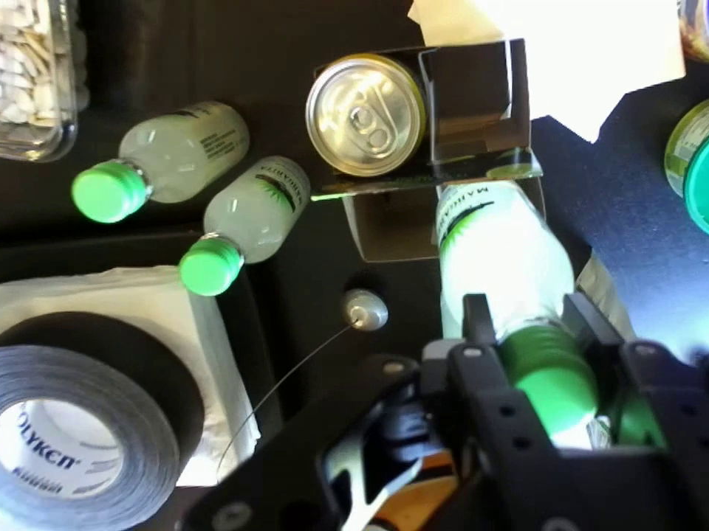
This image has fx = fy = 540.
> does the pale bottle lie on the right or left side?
right
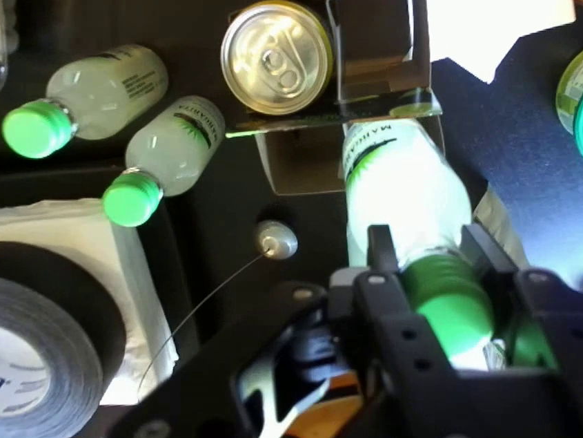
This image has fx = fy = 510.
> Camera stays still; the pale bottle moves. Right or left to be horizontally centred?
left
